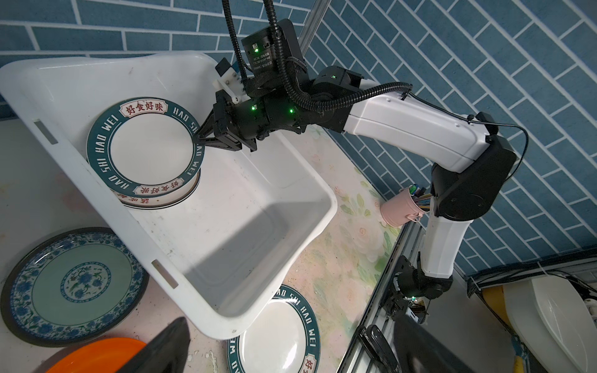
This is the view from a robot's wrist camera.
Operator: Is the small teal patterned plate at (75, 285) horizontally offset to the right of the gripper?
A. No
B. Yes
Robot: A.
Operator: which direction does the small teal patterned plate at (75, 285) need to be dragged to reach the teal-lettered plate at (278, 345), right or left?
A. right
B. left
Robot: A.
Operator: To get to the teal-lettered plate at (278, 345), does the small teal patterned plate at (75, 285) need to travel up or down in the frame?
A. up
B. down
Robot: B.
Operator: Along the gripper's pointing axis, does a displacement of 83 mm leave the fingertips short of the plane level with the small teal patterned plate at (75, 285)?
A. Yes
B. No
Robot: A.
